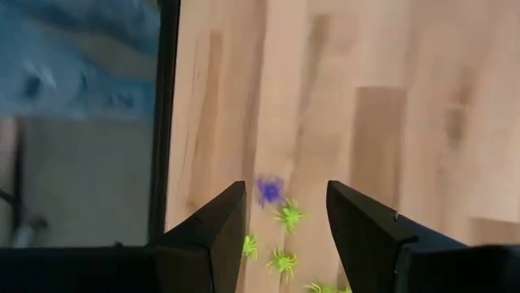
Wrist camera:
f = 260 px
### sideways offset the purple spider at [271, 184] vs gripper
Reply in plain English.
Best guess: 0.5 cm to the left.

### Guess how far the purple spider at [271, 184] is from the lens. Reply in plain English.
25.4 cm, roughly.

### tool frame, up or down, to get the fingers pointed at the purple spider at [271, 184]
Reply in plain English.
It's down.

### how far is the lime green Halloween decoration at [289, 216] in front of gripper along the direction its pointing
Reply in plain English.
Close to 11.5 cm.

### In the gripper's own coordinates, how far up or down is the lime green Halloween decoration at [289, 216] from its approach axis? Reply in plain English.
It's 9.4 cm down.

